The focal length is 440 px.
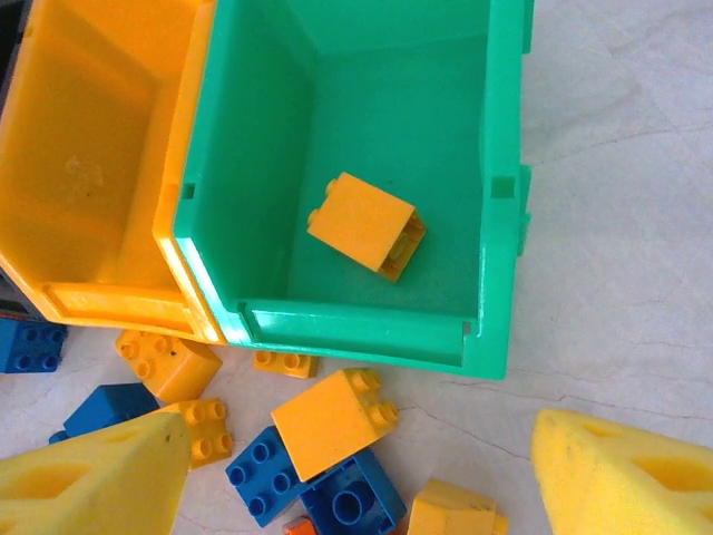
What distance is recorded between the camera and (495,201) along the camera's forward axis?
12.7 centimetres

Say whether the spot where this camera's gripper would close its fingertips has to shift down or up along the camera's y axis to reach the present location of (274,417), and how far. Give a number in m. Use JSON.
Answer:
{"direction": "down", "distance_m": 0.029}

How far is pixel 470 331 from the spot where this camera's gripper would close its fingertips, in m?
0.07

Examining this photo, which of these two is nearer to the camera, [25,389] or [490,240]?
[490,240]

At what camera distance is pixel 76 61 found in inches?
9.22

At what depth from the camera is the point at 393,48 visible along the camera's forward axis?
0.777ft

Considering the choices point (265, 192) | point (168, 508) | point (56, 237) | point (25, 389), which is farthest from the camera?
point (25, 389)

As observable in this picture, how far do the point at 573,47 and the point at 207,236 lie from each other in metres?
0.19

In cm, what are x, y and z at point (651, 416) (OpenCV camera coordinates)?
(11.6, 5.7, 16.8)

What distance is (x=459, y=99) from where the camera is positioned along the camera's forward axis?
0.716ft

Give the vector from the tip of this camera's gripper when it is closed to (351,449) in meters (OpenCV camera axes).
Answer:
(-0.001, 0.037, 0.081)

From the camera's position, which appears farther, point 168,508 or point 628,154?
point 628,154

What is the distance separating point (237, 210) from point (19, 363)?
185mm

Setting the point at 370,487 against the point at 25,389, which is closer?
the point at 370,487

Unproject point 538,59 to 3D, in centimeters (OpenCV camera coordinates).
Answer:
(9.1, -10.1, 21.0)

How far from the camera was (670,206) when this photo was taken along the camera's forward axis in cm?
17.9

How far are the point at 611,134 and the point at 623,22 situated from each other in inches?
2.17

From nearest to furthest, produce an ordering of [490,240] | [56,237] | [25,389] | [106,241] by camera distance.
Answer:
[490,240] → [56,237] → [106,241] → [25,389]

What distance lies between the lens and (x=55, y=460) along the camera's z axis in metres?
0.07

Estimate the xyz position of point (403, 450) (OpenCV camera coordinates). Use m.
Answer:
(0.024, 0.082, 0.197)

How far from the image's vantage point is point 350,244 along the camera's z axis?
0.611 feet

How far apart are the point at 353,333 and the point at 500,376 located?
0.188ft

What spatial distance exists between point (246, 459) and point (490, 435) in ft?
0.36

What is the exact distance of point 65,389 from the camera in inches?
10.84

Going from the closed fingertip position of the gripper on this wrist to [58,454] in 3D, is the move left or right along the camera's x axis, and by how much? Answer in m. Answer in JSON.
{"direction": "left", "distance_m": 0.050}

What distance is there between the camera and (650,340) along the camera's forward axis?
0.17 meters

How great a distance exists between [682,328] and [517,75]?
120 millimetres
